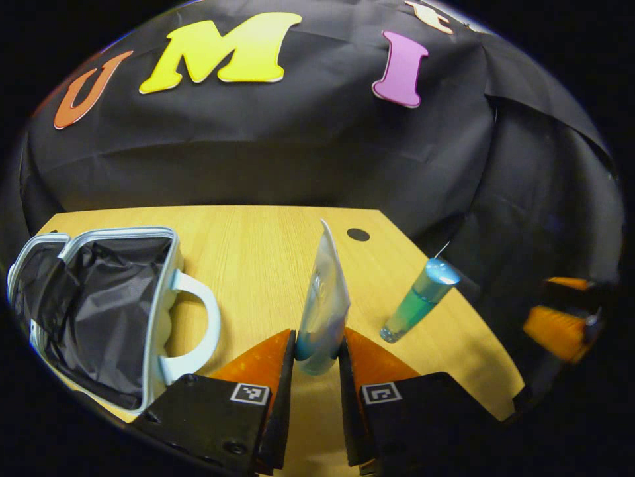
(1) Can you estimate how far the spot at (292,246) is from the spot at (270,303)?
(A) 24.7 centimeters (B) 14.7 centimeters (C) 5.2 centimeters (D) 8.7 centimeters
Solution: (B)
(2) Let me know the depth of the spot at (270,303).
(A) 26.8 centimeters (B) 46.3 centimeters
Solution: (A)
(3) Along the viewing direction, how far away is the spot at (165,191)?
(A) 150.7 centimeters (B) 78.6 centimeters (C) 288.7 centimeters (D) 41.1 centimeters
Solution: (D)
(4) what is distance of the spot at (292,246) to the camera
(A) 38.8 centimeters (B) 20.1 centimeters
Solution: (A)
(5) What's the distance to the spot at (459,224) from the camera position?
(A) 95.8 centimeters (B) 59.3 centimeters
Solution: (B)
